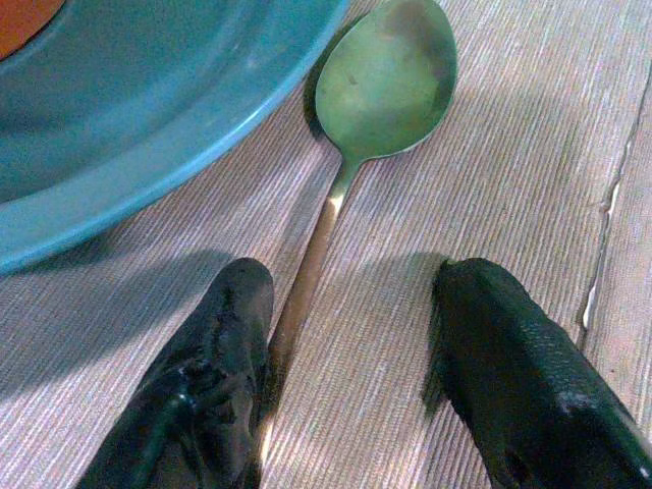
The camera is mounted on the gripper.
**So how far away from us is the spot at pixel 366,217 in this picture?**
10.9 centimeters

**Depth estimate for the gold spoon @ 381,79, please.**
11.7 centimeters

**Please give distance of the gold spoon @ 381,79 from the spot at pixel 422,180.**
3.2 centimeters

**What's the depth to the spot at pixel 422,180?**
11.3 centimeters

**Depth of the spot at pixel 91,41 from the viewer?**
10.7 centimeters

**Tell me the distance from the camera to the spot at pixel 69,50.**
10.6 centimeters

